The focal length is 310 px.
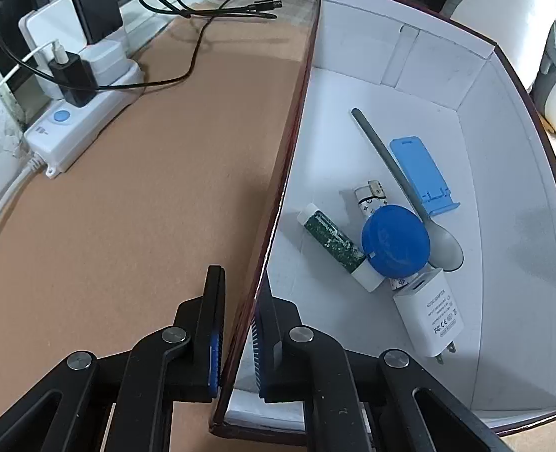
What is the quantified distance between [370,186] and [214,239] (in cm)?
11.9

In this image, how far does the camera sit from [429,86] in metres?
0.278

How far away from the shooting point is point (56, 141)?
0.183 m

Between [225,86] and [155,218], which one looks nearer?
[155,218]

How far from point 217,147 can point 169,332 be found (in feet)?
0.583

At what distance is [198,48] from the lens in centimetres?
28.4

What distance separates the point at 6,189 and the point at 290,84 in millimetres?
281

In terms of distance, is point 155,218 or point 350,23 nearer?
point 155,218

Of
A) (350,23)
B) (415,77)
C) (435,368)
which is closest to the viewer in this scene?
(435,368)

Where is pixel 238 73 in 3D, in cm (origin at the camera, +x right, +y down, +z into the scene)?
(-3.6, -14.8, 27.2)

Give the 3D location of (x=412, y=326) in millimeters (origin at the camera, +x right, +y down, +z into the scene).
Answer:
(86, 65, 174)

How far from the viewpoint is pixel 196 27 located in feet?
0.998

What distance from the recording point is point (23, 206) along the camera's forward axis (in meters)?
0.183

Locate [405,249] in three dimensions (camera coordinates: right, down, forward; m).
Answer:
(0.081, 0.016, 0.184)

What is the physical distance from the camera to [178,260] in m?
0.190

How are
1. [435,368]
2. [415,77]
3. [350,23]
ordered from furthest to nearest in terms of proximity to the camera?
[415,77] > [350,23] > [435,368]

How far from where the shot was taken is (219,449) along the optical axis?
0.144 m

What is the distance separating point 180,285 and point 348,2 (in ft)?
0.884

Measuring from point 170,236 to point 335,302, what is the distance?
0.382 feet

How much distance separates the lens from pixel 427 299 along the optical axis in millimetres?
168

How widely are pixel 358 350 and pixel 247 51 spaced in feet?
0.982

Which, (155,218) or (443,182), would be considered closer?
(155,218)

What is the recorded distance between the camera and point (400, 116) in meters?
0.274
